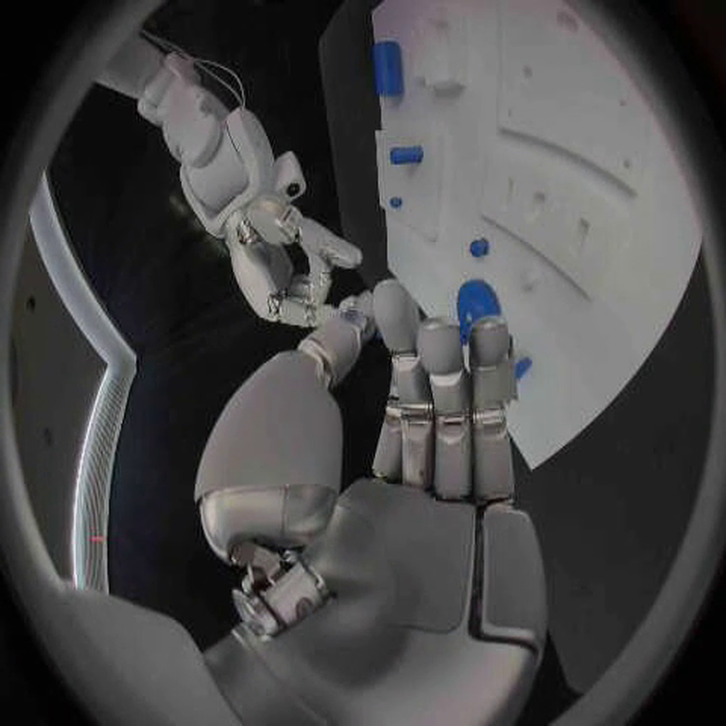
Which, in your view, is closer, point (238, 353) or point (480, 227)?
point (480, 227)

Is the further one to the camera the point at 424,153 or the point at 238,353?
the point at 238,353

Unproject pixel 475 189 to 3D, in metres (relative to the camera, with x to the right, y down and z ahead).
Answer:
(0.103, -0.133, 0.154)

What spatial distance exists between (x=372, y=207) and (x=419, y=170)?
0.712 ft

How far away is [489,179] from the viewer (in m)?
0.13

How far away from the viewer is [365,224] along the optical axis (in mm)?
466

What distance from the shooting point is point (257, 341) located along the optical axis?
895 millimetres

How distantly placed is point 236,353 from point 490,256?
103.1cm

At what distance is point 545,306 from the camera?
13.1 cm

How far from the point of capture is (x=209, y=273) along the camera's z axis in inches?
41.03

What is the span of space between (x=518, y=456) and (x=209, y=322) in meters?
1.45

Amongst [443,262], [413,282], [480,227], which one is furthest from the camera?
[413,282]

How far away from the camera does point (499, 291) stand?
0.17m

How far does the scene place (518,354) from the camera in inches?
7.11

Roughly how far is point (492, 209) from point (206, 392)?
1.09 metres

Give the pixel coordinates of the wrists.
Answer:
[273, 607]

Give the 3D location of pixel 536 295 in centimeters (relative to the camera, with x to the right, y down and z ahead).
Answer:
(14.4, -4.7, 13.7)

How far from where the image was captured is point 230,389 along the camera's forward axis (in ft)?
2.53
